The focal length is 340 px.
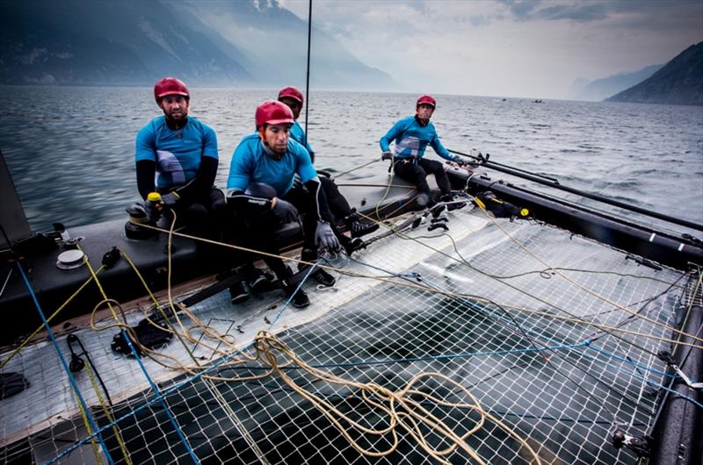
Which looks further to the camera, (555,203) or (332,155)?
(332,155)

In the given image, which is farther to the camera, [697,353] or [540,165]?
[540,165]

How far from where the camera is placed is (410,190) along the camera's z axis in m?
5.16

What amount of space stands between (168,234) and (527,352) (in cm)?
317

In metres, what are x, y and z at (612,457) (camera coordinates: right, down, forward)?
(1.44, 1.25, 1.86)

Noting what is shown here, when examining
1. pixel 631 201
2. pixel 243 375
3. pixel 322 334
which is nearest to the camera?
pixel 243 375

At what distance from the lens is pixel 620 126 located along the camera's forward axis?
3431 cm

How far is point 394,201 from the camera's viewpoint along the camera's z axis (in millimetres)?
4852

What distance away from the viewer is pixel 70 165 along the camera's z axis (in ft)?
30.5

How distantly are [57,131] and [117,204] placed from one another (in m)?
11.1

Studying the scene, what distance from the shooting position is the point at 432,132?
5.39 meters

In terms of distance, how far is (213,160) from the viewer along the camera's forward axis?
3.20 m

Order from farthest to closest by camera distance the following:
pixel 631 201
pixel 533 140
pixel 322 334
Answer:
pixel 533 140 > pixel 631 201 > pixel 322 334

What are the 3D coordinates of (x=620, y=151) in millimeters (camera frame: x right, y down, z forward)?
(14187, -4281, 17672)

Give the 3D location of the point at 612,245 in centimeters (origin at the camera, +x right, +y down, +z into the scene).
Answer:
(336, 16, 431)

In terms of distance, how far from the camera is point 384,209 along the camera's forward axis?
471cm

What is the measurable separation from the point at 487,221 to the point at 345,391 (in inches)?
145

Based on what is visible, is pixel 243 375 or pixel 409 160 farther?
pixel 409 160

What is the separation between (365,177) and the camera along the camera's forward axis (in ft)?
28.6

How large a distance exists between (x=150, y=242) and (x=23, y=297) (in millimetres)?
894

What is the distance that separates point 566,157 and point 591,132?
53.3ft

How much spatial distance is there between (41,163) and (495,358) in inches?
481

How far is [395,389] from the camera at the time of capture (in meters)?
2.20
